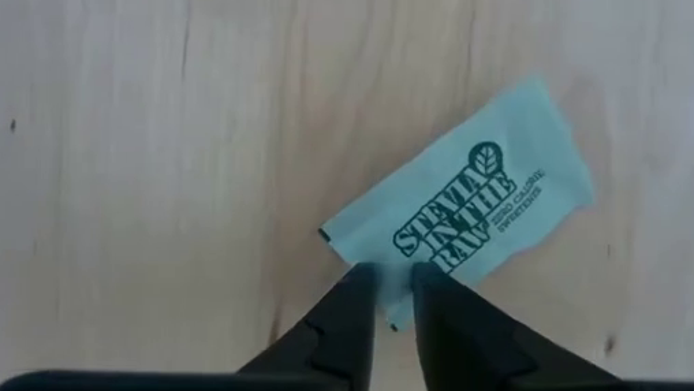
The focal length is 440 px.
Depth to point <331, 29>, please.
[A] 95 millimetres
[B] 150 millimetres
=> [A] 95 millimetres
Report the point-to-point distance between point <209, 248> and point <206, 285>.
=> 8 millimetres
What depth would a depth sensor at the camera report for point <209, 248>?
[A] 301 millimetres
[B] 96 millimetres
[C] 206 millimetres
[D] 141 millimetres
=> [B] 96 millimetres
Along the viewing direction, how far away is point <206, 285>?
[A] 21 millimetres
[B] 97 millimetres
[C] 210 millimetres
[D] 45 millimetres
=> [B] 97 millimetres
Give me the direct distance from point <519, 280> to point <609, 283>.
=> 23 millimetres
